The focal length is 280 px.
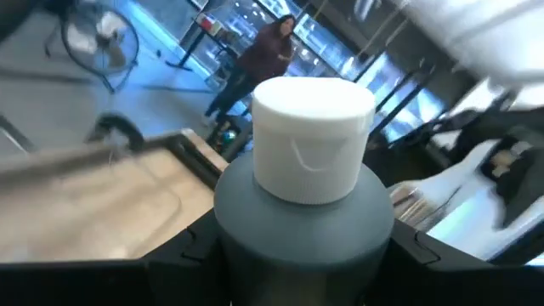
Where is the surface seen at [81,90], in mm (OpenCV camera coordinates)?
(-1480, -502, 2095)

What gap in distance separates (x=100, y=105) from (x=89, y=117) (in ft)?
0.78

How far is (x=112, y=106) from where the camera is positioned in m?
2.22

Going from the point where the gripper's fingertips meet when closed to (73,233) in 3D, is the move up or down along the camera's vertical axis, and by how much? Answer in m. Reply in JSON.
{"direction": "down", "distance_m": 0.079}

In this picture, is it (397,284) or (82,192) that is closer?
(397,284)

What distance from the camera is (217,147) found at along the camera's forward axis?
247.8cm

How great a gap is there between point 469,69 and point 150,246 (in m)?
4.98

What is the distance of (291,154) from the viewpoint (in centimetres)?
6.2

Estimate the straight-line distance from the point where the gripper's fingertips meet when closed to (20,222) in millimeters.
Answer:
367

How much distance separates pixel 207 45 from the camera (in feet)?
13.44

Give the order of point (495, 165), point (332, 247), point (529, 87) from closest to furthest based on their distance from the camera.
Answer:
point (332, 247)
point (495, 165)
point (529, 87)

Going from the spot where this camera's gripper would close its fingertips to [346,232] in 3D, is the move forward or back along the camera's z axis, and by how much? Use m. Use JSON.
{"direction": "back", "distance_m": 0.044}

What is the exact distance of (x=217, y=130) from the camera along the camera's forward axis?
8.222ft

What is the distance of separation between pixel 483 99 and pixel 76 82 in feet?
16.50

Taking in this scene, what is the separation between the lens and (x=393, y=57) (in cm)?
418.6

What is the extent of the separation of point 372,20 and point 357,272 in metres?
4.77

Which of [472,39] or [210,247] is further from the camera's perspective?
[472,39]

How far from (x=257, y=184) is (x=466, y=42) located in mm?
4623

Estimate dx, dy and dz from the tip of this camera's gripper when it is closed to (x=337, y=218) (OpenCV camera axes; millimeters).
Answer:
(6, -4, -42)

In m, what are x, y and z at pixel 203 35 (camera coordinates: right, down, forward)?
(-1.044, -1.792, 4.075)

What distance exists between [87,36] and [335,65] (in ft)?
10.55

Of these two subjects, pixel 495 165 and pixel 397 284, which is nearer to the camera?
pixel 397 284

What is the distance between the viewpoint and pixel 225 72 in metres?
4.15

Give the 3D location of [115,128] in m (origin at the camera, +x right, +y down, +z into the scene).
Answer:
(-0.311, -0.053, 0.536)

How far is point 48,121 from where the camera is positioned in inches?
64.47

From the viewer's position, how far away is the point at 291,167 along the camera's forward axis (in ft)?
0.21

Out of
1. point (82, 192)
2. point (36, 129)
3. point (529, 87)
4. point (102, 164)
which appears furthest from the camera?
point (529, 87)
